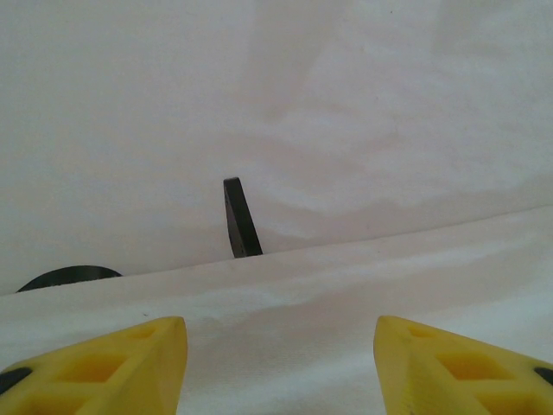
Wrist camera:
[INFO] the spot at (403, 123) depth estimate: 14.7 centimetres
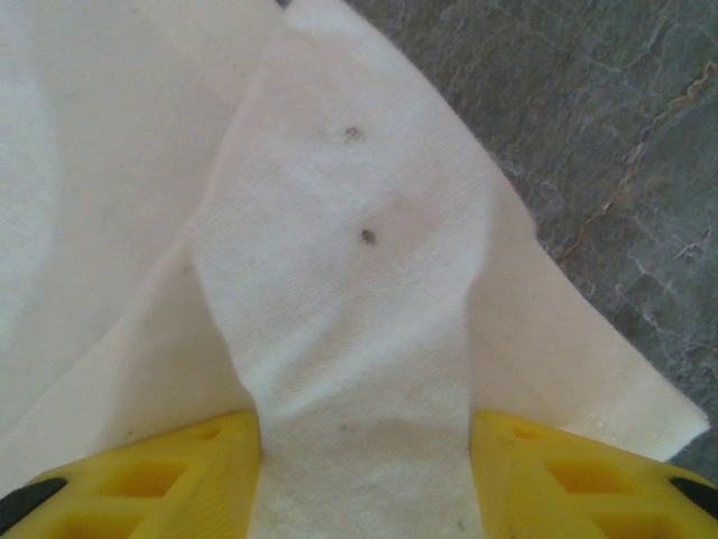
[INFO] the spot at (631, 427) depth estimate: 9.8 centimetres
